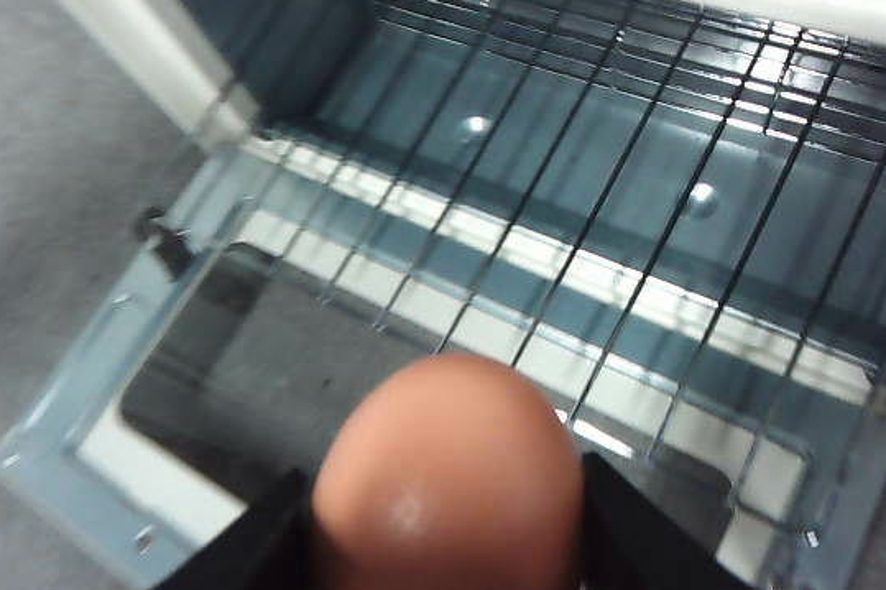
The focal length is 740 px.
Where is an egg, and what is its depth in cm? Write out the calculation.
Location: (447, 500)
Edges: (311, 526), (579, 533)
Apparent size = √((579 − 311)² + (533 − 526)²) = 268 px
Actual size ≈ 3.7 cm
Depth = focal length × actual size / apparent size = 740 × 3.7 / 268 = 10.2 cm
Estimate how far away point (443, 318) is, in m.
0.31
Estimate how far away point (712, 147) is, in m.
0.29
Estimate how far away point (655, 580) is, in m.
0.08
